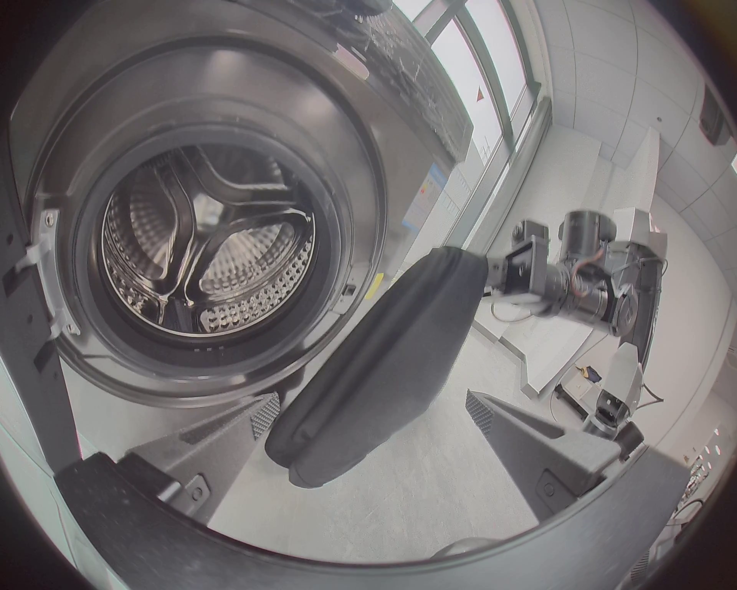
3D distance between the point at (x=315, y=270) and the point at (x=372, y=200): 5.6 inches
the point at (x=315, y=270) or the point at (x=240, y=131) in front: the point at (x=240, y=131)
line length the point at (x=449, y=385) to the point at (x=528, y=357): 60.2 inches
camera depth of the point at (x=390, y=274): 14.8 inches
camera depth of the point at (x=449, y=385): 40.7 inches
the point at (x=372, y=200) depth value: 9.9 inches
range to the point at (x=528, y=357): 70.6 inches
